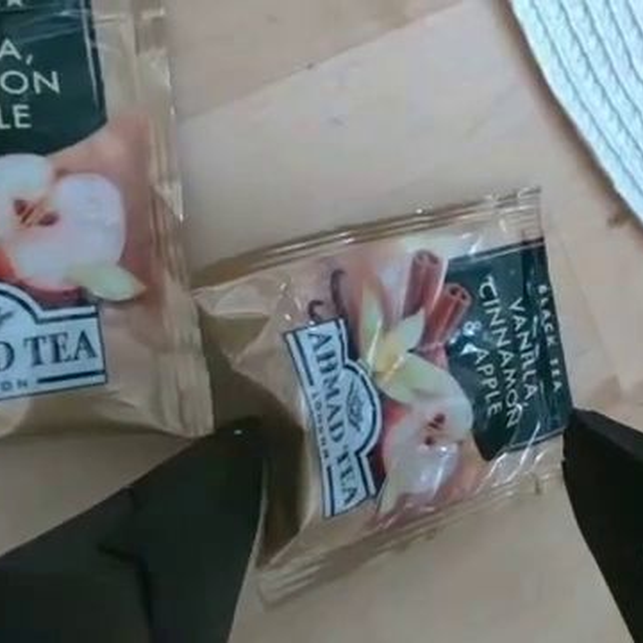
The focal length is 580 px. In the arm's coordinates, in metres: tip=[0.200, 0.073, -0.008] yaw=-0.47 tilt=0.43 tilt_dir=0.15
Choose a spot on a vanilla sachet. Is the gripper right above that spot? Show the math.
Vanilla sachet: pixel (424, 386)
Where the gripper would land: (406, 429)
Error right in the picture ≈ -0.001 m
Error up in the picture ≈ 0.010 m
Picture right, in the arm's axes = (cos(yaw), sin(yaw)) = (cos(-0.47), sin(-0.47)) = (0.892, -0.453)
Picture up, in the arm's axes = (-sin(yaw), cos(yaw)) = (0.453, 0.892)
Move = error right · picture right + error up · picture up = -0.001 · (0.892, -0.453) + 0.010 · (0.453, 0.892) = (0.004, 0.009) m
Goal = tip + move = (0.200, 0.073) + (0.004, 0.009) = (0.204, 0.082) m
Distance to move = √(0.004² + 0.009²) = 0.010 m
Lined up (within 0.02 m)? 0.010 < 0.02, so yes
